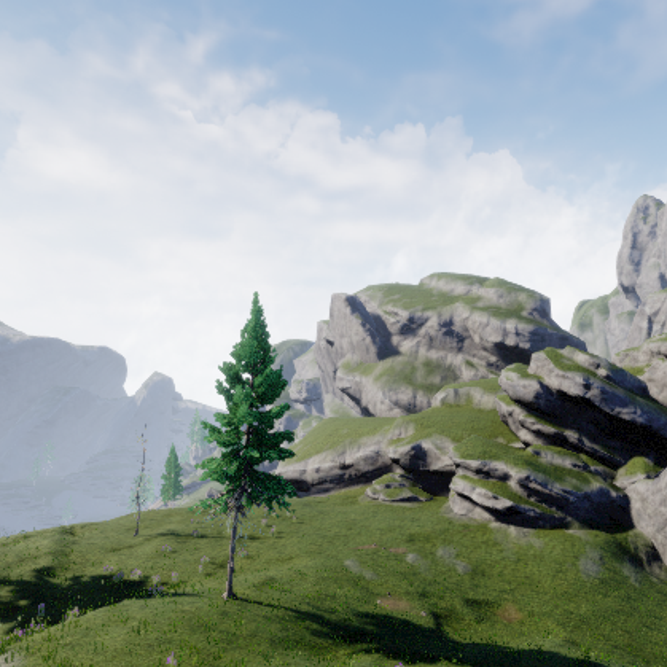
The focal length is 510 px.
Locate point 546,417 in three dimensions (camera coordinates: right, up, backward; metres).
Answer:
(21.03, -8.47, -47.47)

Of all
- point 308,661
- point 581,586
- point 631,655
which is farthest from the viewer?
point 581,586

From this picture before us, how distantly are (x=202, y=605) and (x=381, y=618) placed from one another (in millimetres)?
8973

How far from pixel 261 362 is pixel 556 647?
21.4m

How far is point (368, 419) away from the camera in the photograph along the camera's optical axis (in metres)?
67.5

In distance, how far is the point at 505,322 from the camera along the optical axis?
69.8 meters

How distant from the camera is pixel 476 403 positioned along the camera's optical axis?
60145 millimetres

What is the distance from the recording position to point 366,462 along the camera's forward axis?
56.0m

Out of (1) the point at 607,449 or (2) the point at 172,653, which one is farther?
(1) the point at 607,449

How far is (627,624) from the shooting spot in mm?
28920

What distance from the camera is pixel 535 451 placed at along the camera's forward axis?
44.4 meters

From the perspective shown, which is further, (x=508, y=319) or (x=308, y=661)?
(x=508, y=319)

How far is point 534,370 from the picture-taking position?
49381 millimetres

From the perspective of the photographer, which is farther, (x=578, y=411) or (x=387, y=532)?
(x=578, y=411)

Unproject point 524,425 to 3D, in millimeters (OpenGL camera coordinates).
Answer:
(18807, -9227, -47610)

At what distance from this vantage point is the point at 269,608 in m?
25.5

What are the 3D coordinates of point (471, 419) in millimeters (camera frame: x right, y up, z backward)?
(15706, -9860, -55351)

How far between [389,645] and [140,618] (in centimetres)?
1094

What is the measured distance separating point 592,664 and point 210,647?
17.7 meters

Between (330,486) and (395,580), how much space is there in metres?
26.4

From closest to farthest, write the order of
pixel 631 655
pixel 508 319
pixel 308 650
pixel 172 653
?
pixel 172 653
pixel 308 650
pixel 631 655
pixel 508 319

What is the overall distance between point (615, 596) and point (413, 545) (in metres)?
14.1

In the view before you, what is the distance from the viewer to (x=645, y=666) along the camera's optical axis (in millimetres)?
25031
